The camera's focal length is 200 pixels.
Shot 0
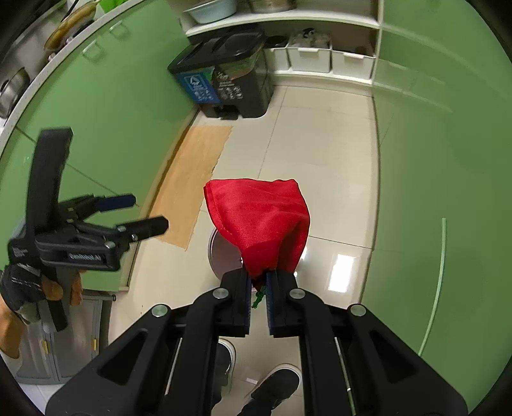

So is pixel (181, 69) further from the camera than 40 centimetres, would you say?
Yep
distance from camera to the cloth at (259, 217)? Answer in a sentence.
The camera sees the cloth at (259, 217) at a depth of 10.7 centimetres.
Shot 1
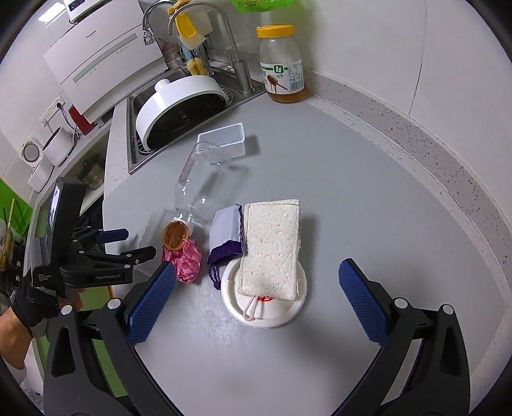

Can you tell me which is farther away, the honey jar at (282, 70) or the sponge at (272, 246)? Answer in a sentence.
Between the sponge at (272, 246) and the honey jar at (282, 70), the one that lies farther from the camera is the honey jar.
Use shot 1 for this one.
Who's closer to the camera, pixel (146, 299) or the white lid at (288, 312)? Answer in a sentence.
Comparing how far pixel (146, 299) and the white lid at (288, 312) are from the camera, the nearer is pixel (146, 299).
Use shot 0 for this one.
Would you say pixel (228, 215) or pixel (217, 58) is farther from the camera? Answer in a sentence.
Of pixel (228, 215) and pixel (217, 58), the one farther from the camera is pixel (217, 58).
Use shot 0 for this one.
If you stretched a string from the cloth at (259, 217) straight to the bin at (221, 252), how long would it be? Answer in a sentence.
The segment joining the cloth at (259, 217) and the bin at (221, 252) has a length of 45.4 centimetres.
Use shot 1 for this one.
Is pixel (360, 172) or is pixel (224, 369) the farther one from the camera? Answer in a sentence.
Out of pixel (360, 172) and pixel (224, 369), the one further from the camera is pixel (360, 172).
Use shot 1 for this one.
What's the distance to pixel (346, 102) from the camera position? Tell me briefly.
Looking through the camera, pixel (346, 102) is about 31.8 centimetres away.
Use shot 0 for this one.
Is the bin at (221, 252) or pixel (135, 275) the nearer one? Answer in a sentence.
Of the bin at (221, 252) and pixel (135, 275), the lower depth value goes to the bin at (221, 252).
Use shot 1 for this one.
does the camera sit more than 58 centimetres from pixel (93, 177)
Yep
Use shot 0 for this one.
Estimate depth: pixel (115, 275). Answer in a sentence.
Seen from the camera, pixel (115, 275) lies at a depth of 67.3 centimetres.
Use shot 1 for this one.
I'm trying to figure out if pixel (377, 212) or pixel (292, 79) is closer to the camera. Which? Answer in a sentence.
Of pixel (377, 212) and pixel (292, 79), the shallower in depth is pixel (377, 212).
